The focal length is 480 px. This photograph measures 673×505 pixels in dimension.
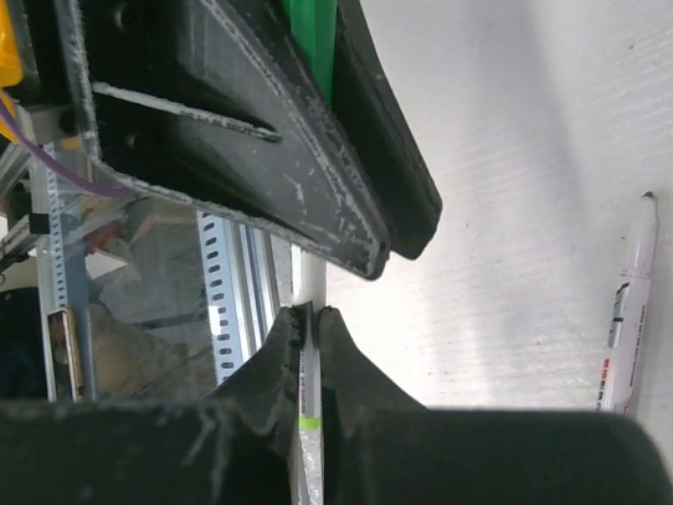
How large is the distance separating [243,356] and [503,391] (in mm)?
196

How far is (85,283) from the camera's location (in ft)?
1.900

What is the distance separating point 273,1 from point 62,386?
0.647 m

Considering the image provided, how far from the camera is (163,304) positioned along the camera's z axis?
447 mm

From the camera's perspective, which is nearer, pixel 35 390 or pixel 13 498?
pixel 13 498

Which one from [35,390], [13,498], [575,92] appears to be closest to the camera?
[13,498]

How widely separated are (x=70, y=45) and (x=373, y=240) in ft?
0.275

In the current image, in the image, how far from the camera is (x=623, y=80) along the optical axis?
186mm

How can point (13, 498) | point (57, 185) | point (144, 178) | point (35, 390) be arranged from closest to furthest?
point (13, 498) → point (144, 178) → point (57, 185) → point (35, 390)

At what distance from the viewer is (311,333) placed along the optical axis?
12.6 cm

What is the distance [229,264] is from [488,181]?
0.688 feet

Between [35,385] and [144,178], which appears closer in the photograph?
[144,178]

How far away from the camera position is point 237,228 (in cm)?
35.6

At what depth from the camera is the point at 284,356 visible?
101 millimetres

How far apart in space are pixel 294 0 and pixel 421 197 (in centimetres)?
4.9

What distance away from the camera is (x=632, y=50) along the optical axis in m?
0.184

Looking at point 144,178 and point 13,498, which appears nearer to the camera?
point 13,498

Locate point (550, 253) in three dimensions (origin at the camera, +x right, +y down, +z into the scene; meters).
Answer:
(0.089, 0.001, 0.205)

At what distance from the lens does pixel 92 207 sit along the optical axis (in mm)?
564

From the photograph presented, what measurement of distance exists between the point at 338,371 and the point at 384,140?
0.053 meters

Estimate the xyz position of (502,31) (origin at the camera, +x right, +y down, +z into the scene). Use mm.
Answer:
(73, -98, 218)

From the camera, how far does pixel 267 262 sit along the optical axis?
13.16 inches

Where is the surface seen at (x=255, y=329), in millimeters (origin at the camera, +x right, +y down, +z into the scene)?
(-58, 55, 342)
